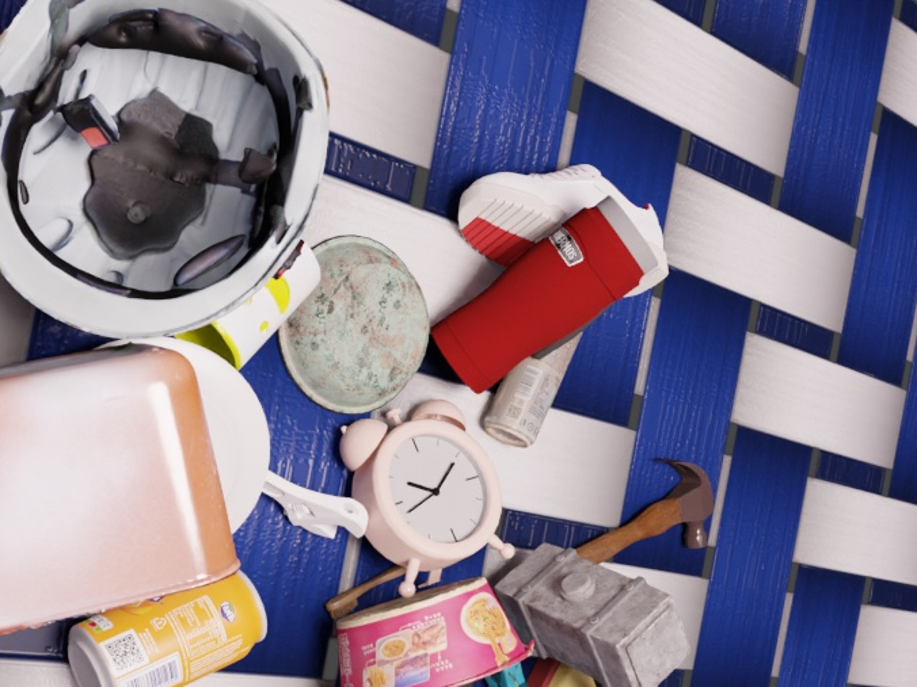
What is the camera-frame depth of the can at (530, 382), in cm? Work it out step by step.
Edge pixels: (578, 331), (525, 447)
Physical size across the line of sight ≈ 12.4 cm
Apparent size = √((578 − 525)² + (447 − 331)²) = 128 px
Focal length ≈ 1240 px
Distance from the camera = focal length × physical size ÷ apparent size = 1240 × 12.4 ÷ 128 = 120.1 cm
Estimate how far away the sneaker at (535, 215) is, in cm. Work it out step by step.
Edge pixels: (459, 202), (667, 256)
Physical size across the line of sight ≈ 20.6 cm
Apparent size = √((667 − 459)² + (256 − 202)²) = 215 px
Distance from the camera = focal length × physical size ÷ apparent size = 1240 × 20.6 ÷ 215 = 118.8 cm
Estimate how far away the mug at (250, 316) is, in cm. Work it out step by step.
Edge pixels: (186, 341), (311, 250)
Physical size across the line of sight ≈ 12.3 cm
Apparent size = √((311 − 186)² + (341 − 250)²) = 155 px
Distance from the camera = focal length × physical size ÷ apparent size = 1240 × 12.3 ÷ 155 = 98.4 cm
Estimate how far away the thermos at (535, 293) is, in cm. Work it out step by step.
Edge pixels: (441, 355), (656, 220)
Physical size across the line of sight ≈ 23.0 cm
Apparent size = √((656 − 441)² + (355 − 220)²) = 254 px
Distance from the camera = focal length × physical size ÷ apparent size = 1240 × 23.0 ÷ 254 = 112.3 cm
